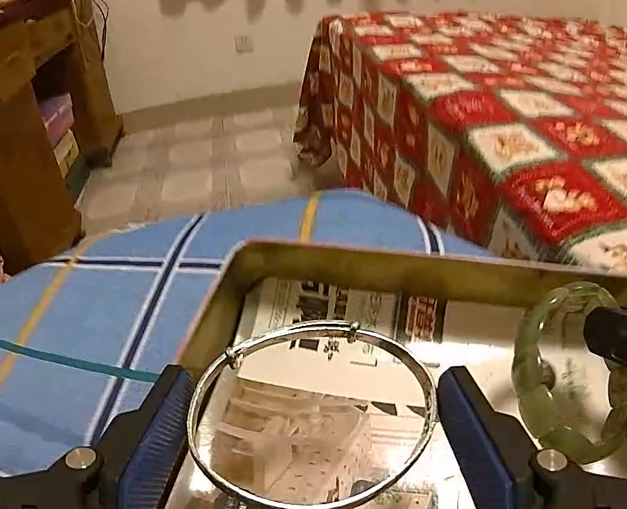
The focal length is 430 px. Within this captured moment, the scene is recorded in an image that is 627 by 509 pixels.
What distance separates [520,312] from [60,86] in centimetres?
175.2

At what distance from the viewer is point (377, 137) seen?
2.438 ft

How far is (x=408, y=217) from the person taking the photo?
0.953 ft

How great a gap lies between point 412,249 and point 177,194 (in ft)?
4.50

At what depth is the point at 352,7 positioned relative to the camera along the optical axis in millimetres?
1808

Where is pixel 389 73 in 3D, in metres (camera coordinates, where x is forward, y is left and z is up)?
(0.634, -0.121, 0.289)

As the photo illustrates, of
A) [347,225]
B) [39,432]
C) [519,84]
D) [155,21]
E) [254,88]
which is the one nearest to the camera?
[39,432]

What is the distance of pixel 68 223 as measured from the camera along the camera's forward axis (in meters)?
1.20

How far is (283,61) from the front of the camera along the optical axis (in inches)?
76.12

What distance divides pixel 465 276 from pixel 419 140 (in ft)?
1.41

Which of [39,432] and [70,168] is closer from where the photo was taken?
[39,432]

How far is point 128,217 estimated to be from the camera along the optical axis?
140.2 centimetres

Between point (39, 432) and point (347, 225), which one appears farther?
point (347, 225)

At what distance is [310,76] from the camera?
1.22m

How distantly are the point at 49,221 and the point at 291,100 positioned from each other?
1.35 metres

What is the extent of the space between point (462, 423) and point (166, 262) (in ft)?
0.71

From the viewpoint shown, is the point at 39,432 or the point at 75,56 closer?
the point at 39,432

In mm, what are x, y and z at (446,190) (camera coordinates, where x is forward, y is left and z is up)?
(517, -167, 81)

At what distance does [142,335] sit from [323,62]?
1.07 meters

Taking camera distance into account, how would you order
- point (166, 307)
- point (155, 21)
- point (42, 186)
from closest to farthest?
point (166, 307), point (42, 186), point (155, 21)

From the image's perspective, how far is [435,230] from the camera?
0.28 meters

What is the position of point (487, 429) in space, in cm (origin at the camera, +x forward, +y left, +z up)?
(7.8, -3.6, -3.6)

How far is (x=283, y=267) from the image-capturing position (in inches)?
8.31
